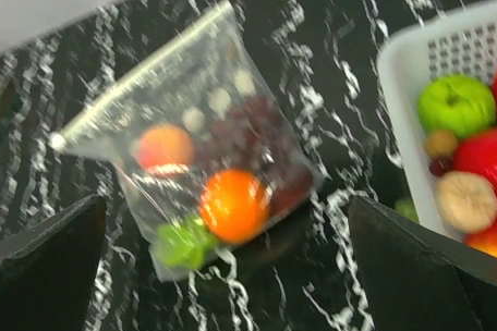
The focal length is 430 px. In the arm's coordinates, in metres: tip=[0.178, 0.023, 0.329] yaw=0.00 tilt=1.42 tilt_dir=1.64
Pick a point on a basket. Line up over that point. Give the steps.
Basket: pixel (470, 40)
Spot straight below the gripper: (367, 327)
Error right in the image ≈ 0.145 m
Error up in the image ≈ 0.229 m
Image right, in the arm's axes = (cos(yaw), sin(yaw)) = (cos(0.00), sin(0.00)) = (1.000, 0.000)
Image up, in the arm's axes = (-sin(yaw), cos(yaw)) = (0.000, 1.000)
Move = error right × image right + error up × image up = 0.145 × (1.000, 0.000) + 0.229 × (0.000, 1.000) = (0.145, 0.229) m
New position = tip + move = (0.178, 0.023) + (0.145, 0.229) = (0.323, 0.252) m
Distance to move = √(0.145² + 0.229²) = 0.271 m
Lined up before the move (within 0.02 m)? 0.271 ≥ 0.02, so no
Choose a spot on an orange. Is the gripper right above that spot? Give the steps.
Orange: pixel (234, 207)
Spot straight below the gripper: (367, 327)
Error right in the image ≈ -0.101 m
Error up in the image ≈ 0.111 m
Image right, in the arm's axes = (cos(yaw), sin(yaw)) = (cos(0.00), sin(0.00)) = (1.000, 0.000)
Image up, in the arm's axes = (-sin(yaw), cos(yaw)) = (0.000, 1.000)
Move = error right × image right + error up × image up = -0.101 × (1.000, 0.000) + 0.111 × (0.000, 1.000) = (-0.101, 0.111) m
New position = tip + move = (0.178, 0.023) + (-0.101, 0.111) = (0.077, 0.134) m
Distance to move = √((-0.101)² + 0.111²) = 0.150 m
Lined up (within 0.02 m)? 0.150 ≥ 0.02, so no
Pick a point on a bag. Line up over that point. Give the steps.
Bag: pixel (196, 136)
Spot straight below the gripper: (367, 327)
Error right in the image ≈ -0.147 m
Error up in the image ≈ 0.206 m
Image right, in the arm's axes = (cos(yaw), sin(yaw)) = (cos(0.00), sin(0.00)) = (1.000, 0.000)
Image up, in the arm's axes = (-sin(yaw), cos(yaw)) = (0.000, 1.000)
Move = error right × image right + error up × image up = -0.147 × (1.000, 0.000) + 0.206 × (0.000, 1.000) = (-0.147, 0.206) m
New position = tip + move = (0.178, 0.023) + (-0.147, 0.206) = (0.031, 0.229) m
Distance to move = √((-0.147)² + 0.206²) = 0.253 m
Lined up before the move (within 0.02 m)? 0.253 ≥ 0.02, so no
